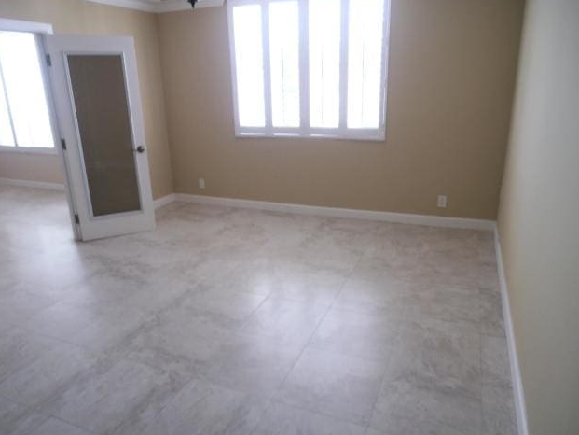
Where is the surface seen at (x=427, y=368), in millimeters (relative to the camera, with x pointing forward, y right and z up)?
(2249, 765, -835)

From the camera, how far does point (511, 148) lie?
140 inches

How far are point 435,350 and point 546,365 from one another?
2.99 feet

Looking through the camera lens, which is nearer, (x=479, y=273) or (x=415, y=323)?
(x=415, y=323)

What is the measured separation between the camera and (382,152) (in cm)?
444

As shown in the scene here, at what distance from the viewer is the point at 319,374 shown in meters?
2.22

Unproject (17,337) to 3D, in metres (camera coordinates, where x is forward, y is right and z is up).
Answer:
(2.60, -1.76, -0.77)

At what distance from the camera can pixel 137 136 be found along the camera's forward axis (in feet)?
14.1

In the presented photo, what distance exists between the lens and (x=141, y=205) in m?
4.48

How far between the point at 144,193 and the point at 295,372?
117 inches

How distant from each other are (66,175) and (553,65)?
4.11m

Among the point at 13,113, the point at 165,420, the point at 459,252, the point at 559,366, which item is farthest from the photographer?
the point at 13,113

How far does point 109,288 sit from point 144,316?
0.60 meters

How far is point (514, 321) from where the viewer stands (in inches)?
92.9

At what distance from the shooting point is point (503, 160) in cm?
400

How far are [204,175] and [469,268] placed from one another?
11.5 feet

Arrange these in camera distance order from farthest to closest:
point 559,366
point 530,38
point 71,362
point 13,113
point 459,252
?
point 13,113
point 459,252
point 530,38
point 71,362
point 559,366

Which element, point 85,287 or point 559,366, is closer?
point 559,366

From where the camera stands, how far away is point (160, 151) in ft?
17.9

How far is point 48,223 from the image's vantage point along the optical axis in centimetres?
484

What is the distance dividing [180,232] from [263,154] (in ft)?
4.65

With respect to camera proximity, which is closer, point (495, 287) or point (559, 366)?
point (559, 366)

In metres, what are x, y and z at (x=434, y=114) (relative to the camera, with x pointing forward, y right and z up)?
(4.13, 1.48, 1.05)
